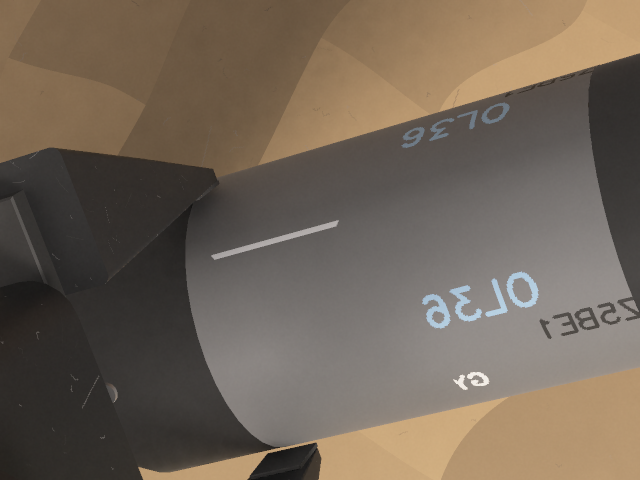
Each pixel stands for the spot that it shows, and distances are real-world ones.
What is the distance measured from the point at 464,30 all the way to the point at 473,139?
15.1cm

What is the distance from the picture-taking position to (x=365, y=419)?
0.46m

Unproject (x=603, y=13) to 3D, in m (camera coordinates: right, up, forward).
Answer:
(0.092, 0.074, 0.573)

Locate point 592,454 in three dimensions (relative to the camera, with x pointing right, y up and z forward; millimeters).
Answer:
(87, -68, 561)

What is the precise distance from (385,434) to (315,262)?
0.14 meters

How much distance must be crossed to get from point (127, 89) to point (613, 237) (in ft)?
0.71

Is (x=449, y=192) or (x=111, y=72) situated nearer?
(x=449, y=192)

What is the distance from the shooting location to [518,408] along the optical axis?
1.844 ft

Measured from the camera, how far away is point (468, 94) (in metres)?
0.57

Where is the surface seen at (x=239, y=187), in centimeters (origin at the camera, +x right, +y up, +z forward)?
(-2.1, 1.4, 46.0)

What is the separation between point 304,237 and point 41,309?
0.09 metres

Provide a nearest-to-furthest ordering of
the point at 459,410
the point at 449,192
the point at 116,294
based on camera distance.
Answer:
the point at 449,192
the point at 116,294
the point at 459,410

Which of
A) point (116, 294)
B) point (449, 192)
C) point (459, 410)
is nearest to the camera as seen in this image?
point (449, 192)

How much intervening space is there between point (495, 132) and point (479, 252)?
0.03 m

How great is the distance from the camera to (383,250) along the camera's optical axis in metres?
0.43

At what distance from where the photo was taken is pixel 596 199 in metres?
0.41

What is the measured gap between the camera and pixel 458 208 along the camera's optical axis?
1.382ft

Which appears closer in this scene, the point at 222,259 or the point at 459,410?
the point at 222,259

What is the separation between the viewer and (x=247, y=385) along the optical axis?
1.471 ft

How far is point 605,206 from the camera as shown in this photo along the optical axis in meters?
0.41

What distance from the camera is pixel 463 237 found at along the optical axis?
1.376ft

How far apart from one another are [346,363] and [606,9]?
0.19 metres
